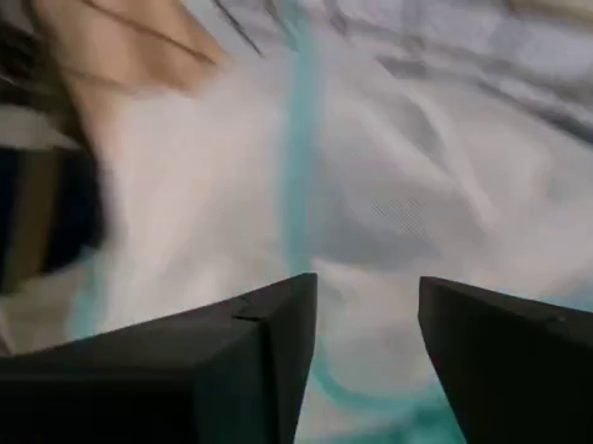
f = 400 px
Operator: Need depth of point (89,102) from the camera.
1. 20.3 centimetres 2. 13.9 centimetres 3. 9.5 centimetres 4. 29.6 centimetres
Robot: 4.
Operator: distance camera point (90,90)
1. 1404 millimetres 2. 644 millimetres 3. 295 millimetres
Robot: 3.
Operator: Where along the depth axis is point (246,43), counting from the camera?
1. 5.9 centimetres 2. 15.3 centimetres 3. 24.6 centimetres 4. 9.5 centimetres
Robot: 3.
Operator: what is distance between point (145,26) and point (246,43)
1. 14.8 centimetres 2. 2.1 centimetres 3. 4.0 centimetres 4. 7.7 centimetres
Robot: 4.
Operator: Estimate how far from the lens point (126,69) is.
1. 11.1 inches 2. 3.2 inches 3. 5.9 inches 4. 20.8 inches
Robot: 1.
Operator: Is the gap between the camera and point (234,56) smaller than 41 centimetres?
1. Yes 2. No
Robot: 1.
